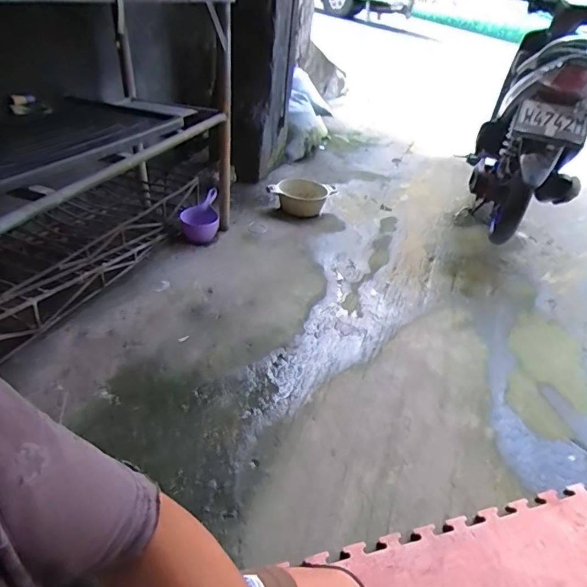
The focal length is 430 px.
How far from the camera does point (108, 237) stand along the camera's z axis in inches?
59.19

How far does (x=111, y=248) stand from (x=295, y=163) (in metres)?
1.569

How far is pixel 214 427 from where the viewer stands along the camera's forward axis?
1.060 metres

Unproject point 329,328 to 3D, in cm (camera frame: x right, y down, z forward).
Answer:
(12.2, 11.8, 142.7)

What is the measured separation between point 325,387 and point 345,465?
257 mm

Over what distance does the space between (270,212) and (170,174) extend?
0.511m

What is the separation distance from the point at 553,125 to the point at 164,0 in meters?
1.364

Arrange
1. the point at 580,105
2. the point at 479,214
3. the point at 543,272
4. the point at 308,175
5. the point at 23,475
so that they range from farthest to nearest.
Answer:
the point at 308,175, the point at 479,214, the point at 543,272, the point at 580,105, the point at 23,475

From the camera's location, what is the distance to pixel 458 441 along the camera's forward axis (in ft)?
3.672

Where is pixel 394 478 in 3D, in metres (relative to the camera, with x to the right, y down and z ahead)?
(0.239, 0.438, 1.015)

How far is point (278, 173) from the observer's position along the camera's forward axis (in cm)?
270.8

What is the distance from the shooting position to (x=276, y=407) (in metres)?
1.135

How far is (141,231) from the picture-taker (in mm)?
1645

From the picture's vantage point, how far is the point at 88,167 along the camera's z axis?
1055 millimetres

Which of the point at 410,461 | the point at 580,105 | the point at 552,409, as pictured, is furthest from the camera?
the point at 580,105

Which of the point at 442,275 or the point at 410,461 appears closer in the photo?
the point at 410,461

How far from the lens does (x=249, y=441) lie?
104.4 centimetres

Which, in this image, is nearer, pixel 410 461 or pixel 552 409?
pixel 410 461

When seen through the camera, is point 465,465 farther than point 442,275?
No

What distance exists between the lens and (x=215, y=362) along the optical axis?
4.034 feet

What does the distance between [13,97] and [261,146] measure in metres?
1.316

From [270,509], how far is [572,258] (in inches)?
75.24

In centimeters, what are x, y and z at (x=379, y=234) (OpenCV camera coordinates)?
(41.6, -28.6, 207.5)
